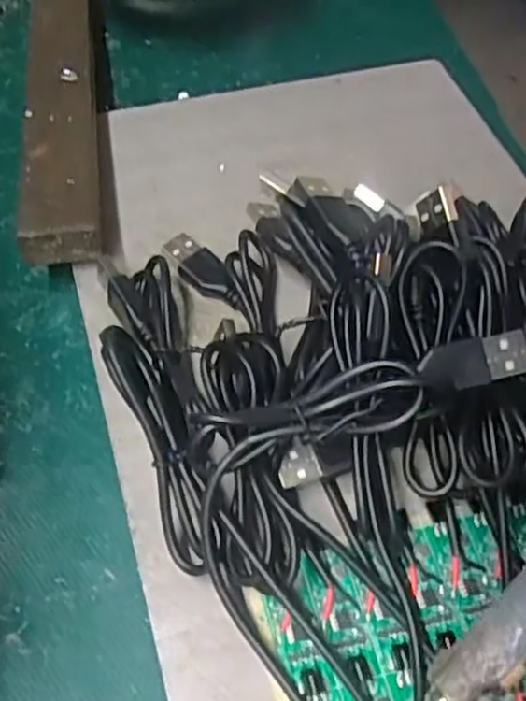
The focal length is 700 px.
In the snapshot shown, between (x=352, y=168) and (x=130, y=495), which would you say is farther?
(x=352, y=168)

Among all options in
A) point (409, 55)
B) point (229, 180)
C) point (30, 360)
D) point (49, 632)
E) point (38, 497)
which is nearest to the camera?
point (49, 632)

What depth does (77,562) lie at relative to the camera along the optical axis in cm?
21.9

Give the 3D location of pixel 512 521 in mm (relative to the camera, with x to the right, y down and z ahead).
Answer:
(79, 55, 227)

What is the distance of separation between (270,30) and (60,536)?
0.912 feet

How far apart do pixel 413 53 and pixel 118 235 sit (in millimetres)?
183

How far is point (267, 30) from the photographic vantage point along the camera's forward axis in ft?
1.212

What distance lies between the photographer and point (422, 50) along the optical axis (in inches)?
13.95

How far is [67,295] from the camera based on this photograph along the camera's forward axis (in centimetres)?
27.5

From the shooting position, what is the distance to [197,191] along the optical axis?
0.298 metres

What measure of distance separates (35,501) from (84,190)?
121mm

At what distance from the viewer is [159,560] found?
0.214 metres

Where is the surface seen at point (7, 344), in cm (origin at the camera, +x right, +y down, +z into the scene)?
(-9.7, -0.2, 26.3)

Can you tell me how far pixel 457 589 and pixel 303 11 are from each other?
0.300 metres

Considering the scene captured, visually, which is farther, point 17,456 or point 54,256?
point 54,256

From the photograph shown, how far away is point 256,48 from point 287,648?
0.948 ft

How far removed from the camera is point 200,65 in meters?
0.355

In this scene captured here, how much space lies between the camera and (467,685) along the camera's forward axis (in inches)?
6.26

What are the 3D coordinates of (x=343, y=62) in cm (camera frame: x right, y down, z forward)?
(4.2, -15.1, 37.4)

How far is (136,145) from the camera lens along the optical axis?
31.2 centimetres

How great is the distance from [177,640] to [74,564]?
4.3 cm

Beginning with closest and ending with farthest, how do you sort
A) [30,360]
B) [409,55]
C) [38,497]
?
[38,497]
[30,360]
[409,55]

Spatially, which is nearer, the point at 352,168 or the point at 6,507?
the point at 6,507
